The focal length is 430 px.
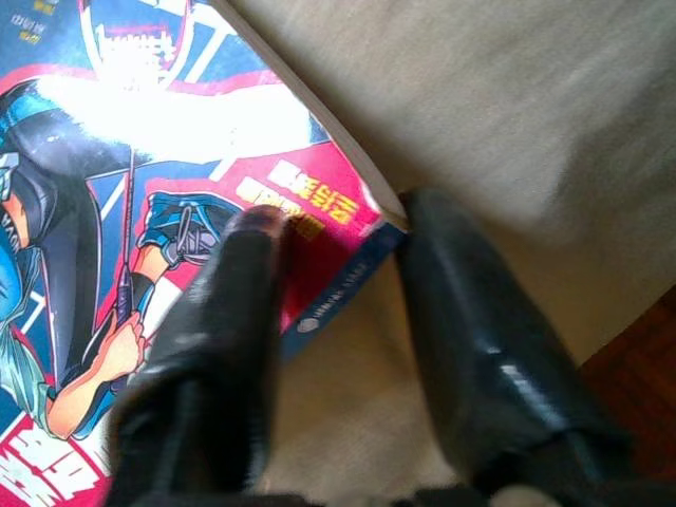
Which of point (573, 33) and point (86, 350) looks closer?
point (573, 33)

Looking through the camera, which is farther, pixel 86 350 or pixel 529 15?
pixel 86 350

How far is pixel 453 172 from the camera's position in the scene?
10.2 centimetres

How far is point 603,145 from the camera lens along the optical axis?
95 mm

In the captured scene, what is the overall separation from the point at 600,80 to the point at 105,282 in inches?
5.75

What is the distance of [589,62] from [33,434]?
0.650 feet

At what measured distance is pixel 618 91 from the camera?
3.60 inches

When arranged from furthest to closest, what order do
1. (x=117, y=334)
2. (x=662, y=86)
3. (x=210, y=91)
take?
(x=117, y=334), (x=210, y=91), (x=662, y=86)

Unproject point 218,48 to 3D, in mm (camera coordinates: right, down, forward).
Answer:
(-31, -54, 111)

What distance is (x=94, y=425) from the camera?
0.143m

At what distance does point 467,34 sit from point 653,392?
0.104m

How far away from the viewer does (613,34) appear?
8.9cm

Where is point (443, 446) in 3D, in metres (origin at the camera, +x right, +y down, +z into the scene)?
(0.018, 0.033, 0.072)

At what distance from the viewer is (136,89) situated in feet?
0.398

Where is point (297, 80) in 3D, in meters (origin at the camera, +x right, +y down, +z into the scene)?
(-0.010, -0.045, 0.110)

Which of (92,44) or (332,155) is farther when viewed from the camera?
(92,44)

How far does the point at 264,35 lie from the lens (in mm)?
114

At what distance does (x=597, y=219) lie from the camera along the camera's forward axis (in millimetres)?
101

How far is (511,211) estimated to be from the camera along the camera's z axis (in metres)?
0.101

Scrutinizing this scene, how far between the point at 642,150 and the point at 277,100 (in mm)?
86

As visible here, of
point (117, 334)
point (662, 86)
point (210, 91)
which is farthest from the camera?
point (117, 334)

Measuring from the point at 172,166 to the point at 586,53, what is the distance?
4.17 inches
